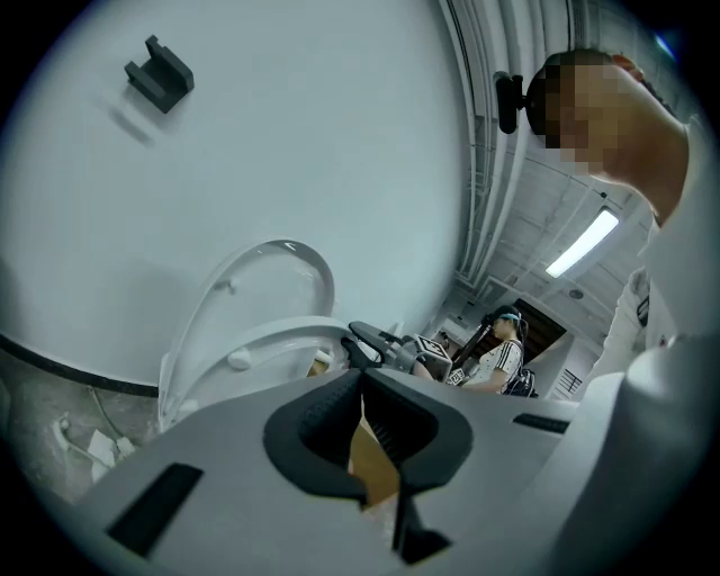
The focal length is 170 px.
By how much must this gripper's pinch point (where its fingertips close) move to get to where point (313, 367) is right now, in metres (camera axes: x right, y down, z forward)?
(-0.171, 0.229, 0.452)

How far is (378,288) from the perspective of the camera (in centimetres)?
120.7

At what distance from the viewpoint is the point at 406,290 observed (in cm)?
163.0

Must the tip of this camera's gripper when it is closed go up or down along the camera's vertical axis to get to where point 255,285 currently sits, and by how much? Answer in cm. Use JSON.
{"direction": "up", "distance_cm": 6.1}

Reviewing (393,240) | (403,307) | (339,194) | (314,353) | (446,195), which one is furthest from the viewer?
(403,307)

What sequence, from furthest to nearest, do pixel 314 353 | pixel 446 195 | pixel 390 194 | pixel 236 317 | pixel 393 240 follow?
1. pixel 446 195
2. pixel 393 240
3. pixel 390 194
4. pixel 314 353
5. pixel 236 317

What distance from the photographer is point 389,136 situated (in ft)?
1.979

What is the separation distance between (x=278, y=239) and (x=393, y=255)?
0.892 m

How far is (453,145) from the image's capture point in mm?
967

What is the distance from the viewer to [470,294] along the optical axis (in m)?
3.537

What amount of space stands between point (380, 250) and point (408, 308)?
1.197 m

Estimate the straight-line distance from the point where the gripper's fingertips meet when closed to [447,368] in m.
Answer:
0.232

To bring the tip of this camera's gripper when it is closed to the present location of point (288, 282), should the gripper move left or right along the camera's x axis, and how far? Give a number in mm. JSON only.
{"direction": "left", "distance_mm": 188}

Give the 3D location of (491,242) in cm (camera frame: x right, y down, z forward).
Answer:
(167.2, -58.4, 179.7)

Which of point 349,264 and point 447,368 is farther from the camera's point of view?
point 349,264

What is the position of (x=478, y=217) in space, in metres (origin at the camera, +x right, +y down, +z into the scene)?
(1.445, -0.856, 1.717)

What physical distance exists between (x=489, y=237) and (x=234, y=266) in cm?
249.5

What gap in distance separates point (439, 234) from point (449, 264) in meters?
1.066

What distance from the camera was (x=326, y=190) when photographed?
0.565m

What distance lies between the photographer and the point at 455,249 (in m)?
2.203

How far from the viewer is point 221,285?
288 millimetres

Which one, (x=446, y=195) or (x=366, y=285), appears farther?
(x=446, y=195)

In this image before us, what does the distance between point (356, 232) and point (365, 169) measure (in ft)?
0.921

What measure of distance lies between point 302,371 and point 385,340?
34.4 cm

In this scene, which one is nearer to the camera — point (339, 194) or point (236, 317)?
point (236, 317)

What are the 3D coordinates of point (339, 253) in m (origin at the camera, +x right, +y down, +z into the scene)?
(-0.092, -0.160, 0.770)

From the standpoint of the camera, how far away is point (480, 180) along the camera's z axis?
1319 millimetres
